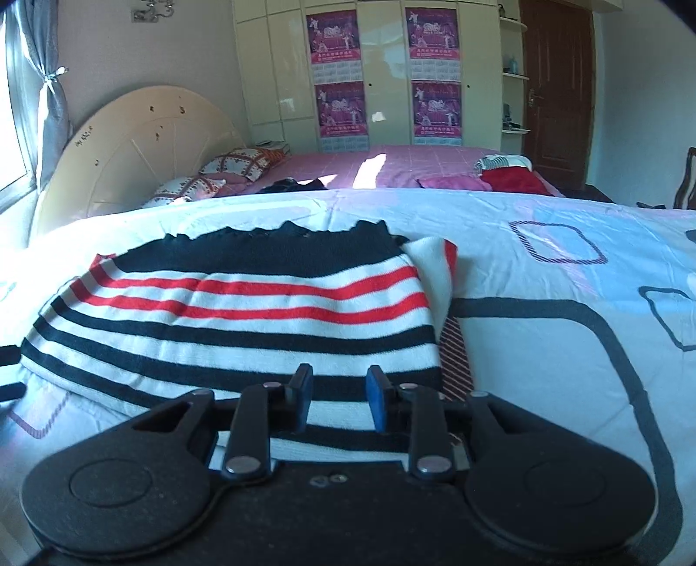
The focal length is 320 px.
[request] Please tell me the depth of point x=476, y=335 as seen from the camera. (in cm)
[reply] Around 24.3 cm.
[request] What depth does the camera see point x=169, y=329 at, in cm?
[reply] Around 25.4 cm.
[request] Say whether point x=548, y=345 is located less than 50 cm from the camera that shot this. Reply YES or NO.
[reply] YES.
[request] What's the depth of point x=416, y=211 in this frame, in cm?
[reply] Around 43.8 cm.
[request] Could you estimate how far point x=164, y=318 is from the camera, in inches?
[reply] Around 10.4 in.
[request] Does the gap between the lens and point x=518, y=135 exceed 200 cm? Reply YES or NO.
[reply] YES.
